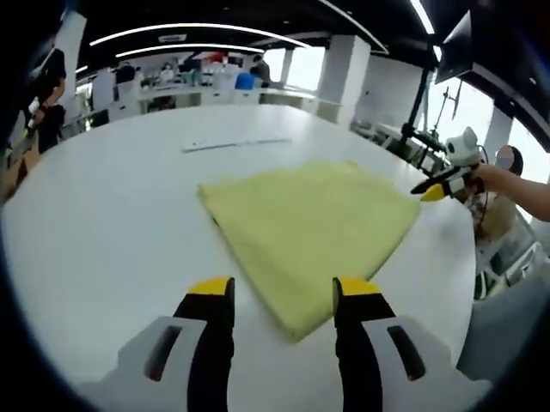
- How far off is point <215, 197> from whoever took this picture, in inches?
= 9
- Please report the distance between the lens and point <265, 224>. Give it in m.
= 0.21
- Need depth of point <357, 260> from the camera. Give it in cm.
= 19
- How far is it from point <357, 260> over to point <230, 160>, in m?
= 0.28
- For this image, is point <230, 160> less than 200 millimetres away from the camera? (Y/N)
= N
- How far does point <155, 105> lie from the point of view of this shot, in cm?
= 313
